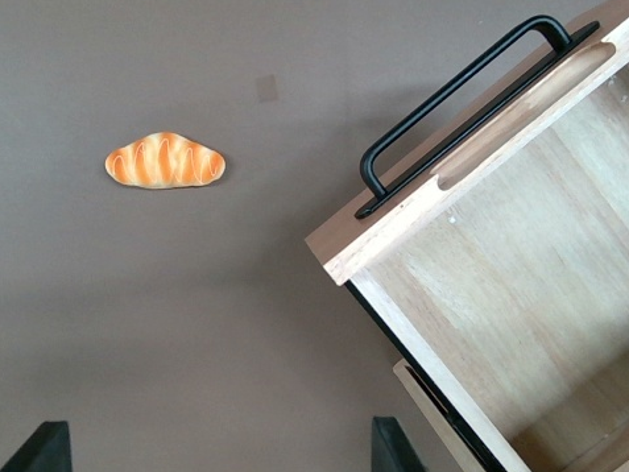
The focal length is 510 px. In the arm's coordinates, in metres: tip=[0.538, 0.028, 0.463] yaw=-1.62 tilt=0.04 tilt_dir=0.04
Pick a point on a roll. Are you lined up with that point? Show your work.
Roll: at (165, 162)
Going straight down, the gripper lands at: (245, 236)
Offset right in the image ≈ -0.086 m
Offset up in the image ≈ 0.089 m
Image right, in the arm's axes = (cos(yaw), sin(yaw)) = (cos(-1.62), sin(-1.62)) = (-0.049, -0.999)
Image up, in the arm's axes = (-sin(yaw), cos(yaw)) = (0.999, -0.049)
Move = offset right · image right + offset up · image up = -0.086 · (-0.049, -0.999) + 0.089 · (0.999, -0.049) = (0.093, 0.082) m
Goal = tip + move = (0.538, 0.028) + (0.093, 0.082) = (0.631, 0.110) m
Length of the move = √(0.093² + 0.082²) = 0.124 m
Lined up (within 0.02 m)? 0.124 ≥ 0.02, so no
